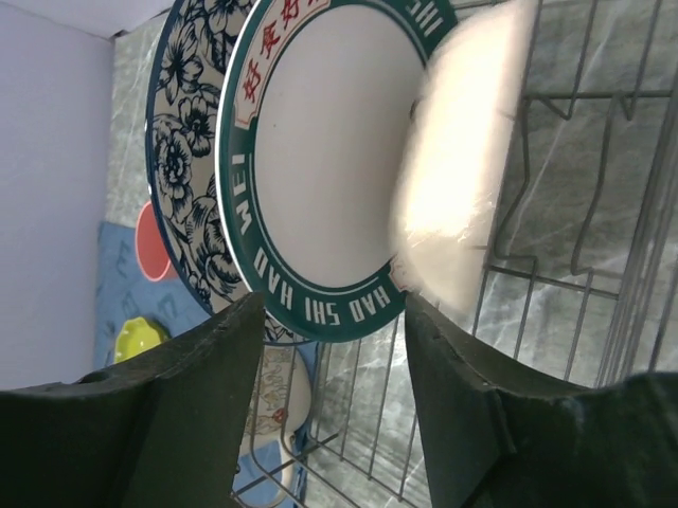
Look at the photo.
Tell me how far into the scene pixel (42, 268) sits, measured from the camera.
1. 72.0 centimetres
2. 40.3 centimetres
1. 72.0 centimetres
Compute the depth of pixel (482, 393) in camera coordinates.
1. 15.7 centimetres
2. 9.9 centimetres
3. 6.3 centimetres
3. 6.3 centimetres
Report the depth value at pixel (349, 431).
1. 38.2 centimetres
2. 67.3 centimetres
1. 38.2 centimetres
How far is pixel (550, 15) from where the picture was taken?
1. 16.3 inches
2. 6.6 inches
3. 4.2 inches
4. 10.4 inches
4. 10.4 inches
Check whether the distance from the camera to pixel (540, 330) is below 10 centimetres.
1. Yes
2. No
2. No
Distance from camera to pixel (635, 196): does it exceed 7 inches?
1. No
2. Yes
2. Yes
